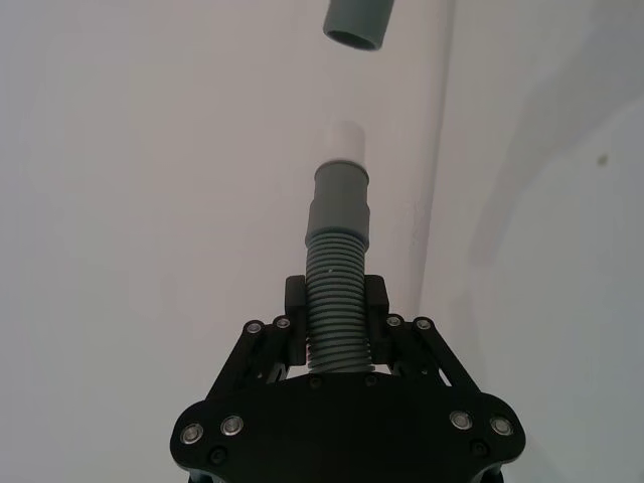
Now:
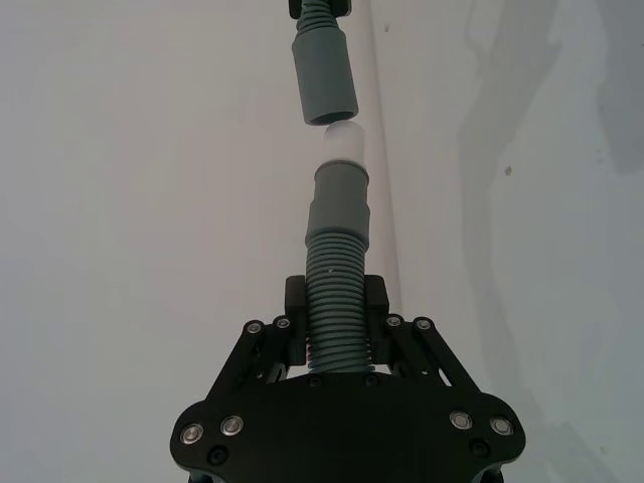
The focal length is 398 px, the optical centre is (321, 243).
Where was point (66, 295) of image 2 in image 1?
[78, 191]
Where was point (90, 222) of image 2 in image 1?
[113, 118]
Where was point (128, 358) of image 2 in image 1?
[133, 271]
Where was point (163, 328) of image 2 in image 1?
[175, 248]
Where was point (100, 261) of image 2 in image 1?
[118, 162]
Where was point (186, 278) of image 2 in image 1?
[208, 200]
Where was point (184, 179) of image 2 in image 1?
[223, 92]
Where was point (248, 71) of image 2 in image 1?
out of view
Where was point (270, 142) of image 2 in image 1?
[324, 72]
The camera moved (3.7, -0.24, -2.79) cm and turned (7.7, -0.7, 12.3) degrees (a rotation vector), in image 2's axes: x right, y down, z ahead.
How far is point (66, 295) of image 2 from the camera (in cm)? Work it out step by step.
Same point in image 1: (78, 191)
Lens distortion: small
Corrected for the turn = (78, 191) rotated by (-7.7, 0.7, -12.3) degrees = (85, 296)
Shift in x = 85 - 66 = 19 px
Pixels from centre = 85 - 321 = -236 px
Depth = (focal length * move right - pixels from centre * move ahead) / shift = (398 * 3.7 - (-236) * (-2.79)) / 19 = (1472.6 - 658.44) / 19 = 814.16 / 19 = 42.9 cm
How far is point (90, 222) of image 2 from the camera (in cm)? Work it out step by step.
Same point in image 1: (113, 118)
Lens distortion: small
Corrected for the turn = (113, 118) rotated by (-7.7, 0.7, -12.3) degrees = (109, 219)
Shift in x = 109 - 90 = 19 px
Pixels from centre = 109 - 321 = -212 px
Depth = (focal length * move right - pixels from centre * move ahead) / shift = (398 * 3.7 - (-212) * (-2.79)) / 19 = (1472.6 - 591.48) / 19 = 881.12 / 19 = 46.4 cm
